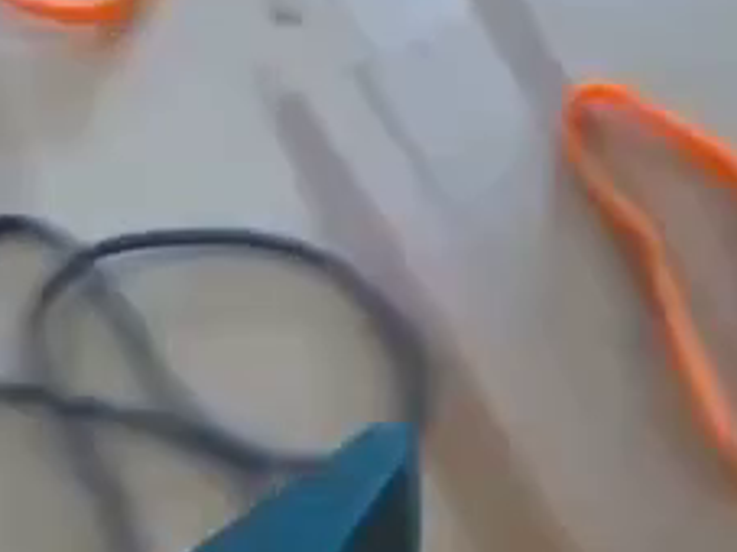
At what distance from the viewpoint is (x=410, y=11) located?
0.20 meters

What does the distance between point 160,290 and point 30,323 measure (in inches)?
0.90

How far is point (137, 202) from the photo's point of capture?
19.6 cm

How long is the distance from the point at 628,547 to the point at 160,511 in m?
0.07

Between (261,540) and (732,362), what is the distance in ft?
0.37

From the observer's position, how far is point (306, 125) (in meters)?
0.20

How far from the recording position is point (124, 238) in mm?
193

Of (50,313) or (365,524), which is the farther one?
(50,313)

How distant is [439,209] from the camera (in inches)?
7.30

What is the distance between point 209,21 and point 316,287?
59 millimetres

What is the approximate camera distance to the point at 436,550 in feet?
0.54

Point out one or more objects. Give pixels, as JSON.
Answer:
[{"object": "dark brown looped rubber band", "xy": [137, 345]}]

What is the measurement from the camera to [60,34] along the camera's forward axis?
211 mm

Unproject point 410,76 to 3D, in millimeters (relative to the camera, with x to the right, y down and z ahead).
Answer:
(8, -37, 195)

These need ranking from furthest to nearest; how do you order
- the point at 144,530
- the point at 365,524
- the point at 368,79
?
the point at 368,79 → the point at 144,530 → the point at 365,524

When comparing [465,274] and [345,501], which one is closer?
[345,501]

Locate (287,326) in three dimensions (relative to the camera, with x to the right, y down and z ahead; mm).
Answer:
(-13, 8, 183)

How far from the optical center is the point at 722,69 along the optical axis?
185 mm
